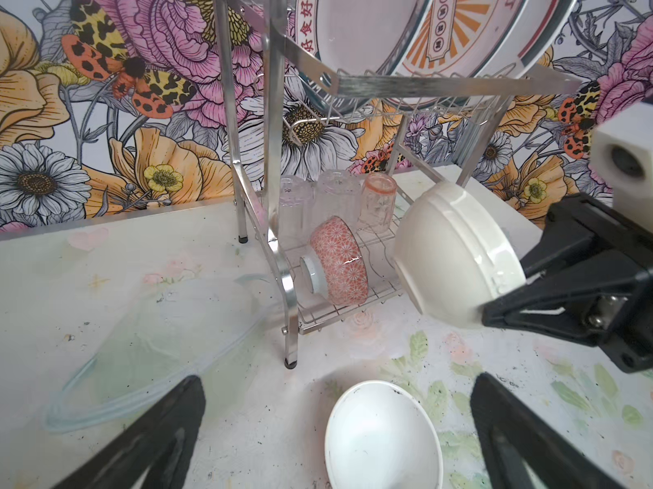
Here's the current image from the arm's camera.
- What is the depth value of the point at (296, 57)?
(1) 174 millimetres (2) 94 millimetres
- 1
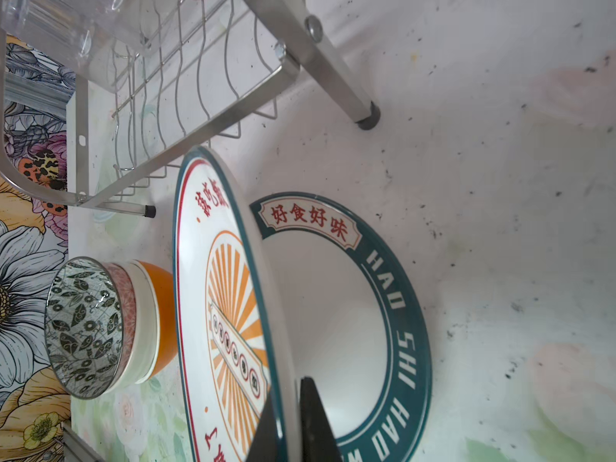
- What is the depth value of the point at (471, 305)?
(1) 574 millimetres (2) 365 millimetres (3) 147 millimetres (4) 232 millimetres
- 3
